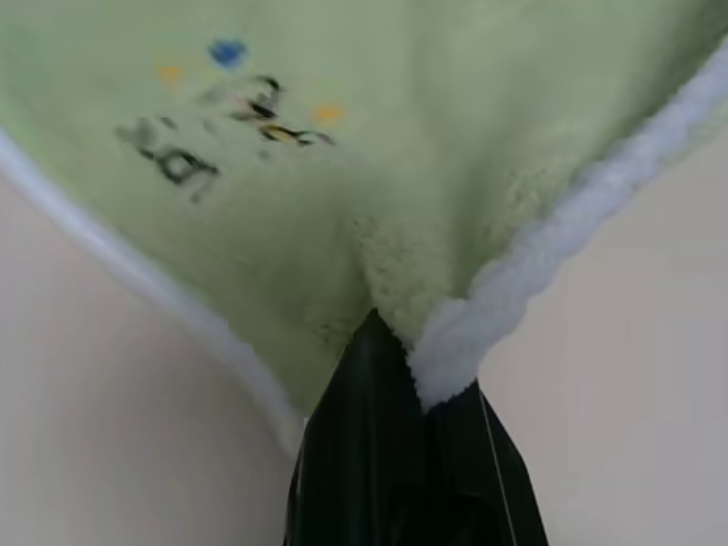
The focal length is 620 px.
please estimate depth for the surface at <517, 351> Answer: 5.9 in.
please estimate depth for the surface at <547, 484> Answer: 5.4 in.
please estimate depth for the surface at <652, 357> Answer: 5.7 in.
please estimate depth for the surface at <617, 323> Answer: 5.8 in.
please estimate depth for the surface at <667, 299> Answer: 5.9 in.
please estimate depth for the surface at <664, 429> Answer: 5.5 in.
